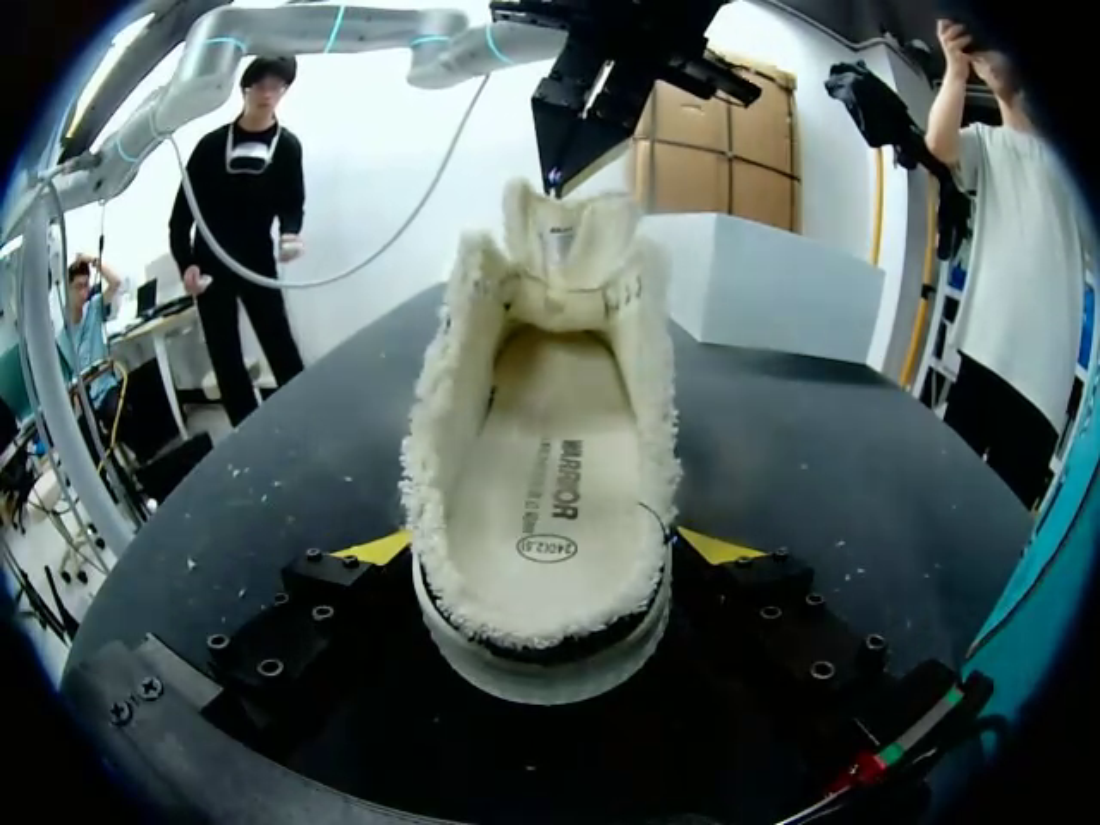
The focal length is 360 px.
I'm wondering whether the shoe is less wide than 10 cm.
Yes.
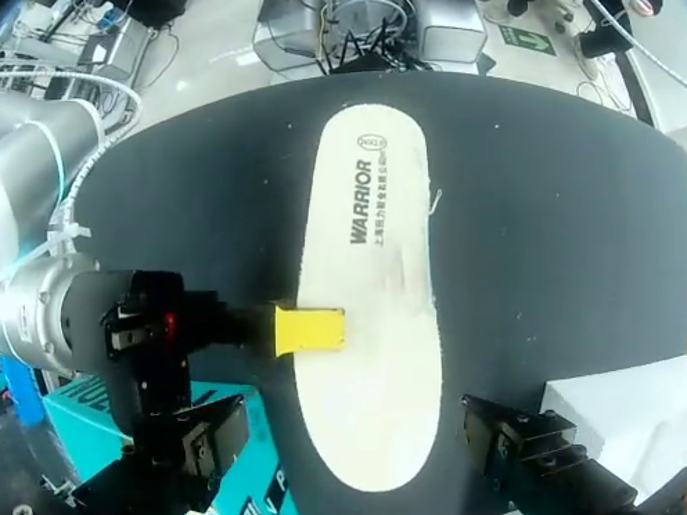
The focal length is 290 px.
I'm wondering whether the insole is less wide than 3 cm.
No.
